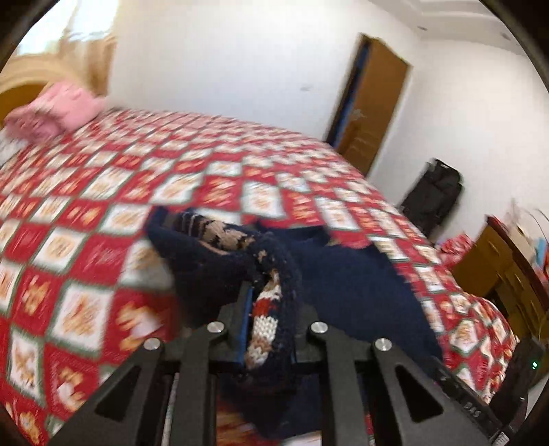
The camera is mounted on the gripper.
How far back from the point at [112, 337] is the point at [223, 109] along the optical axis, in metres?
1.70
does the point at [383, 143] exceed 1 m in distance from the camera
yes
What depth does the camera see the point at [140, 321] at, in metres?
0.18
The point at [104, 220]: more than 0.5 m from the lens or not?
no
If you measured straight from the point at [375, 73] to the point at [223, 109] with a ruler, what would you get, in metres?
1.78
Give me the depth of the point at [375, 73]. Report lengths in metres.
1.65
depth of the point at [246, 92]
Report lengths in metres.
1.80
what is distance between the point at [104, 220] and the point at [140, 321]
Report lengths in metres.
0.21
